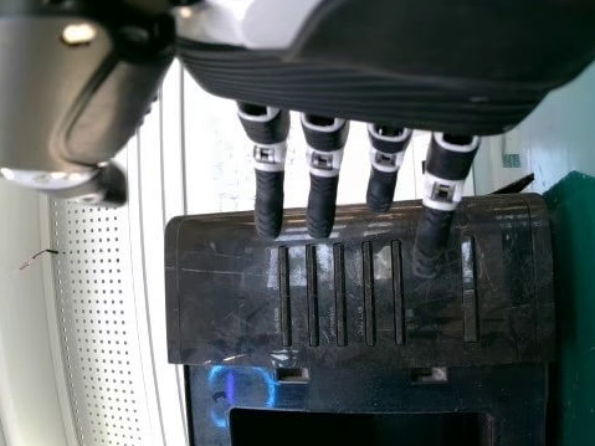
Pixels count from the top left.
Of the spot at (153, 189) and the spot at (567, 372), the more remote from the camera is the spot at (153, 189).
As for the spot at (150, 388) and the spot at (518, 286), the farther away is the spot at (150, 388).
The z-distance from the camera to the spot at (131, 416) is 66.3 cm.
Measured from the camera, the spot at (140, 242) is 66.7 cm away.
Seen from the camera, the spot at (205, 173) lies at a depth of 65.8 cm.
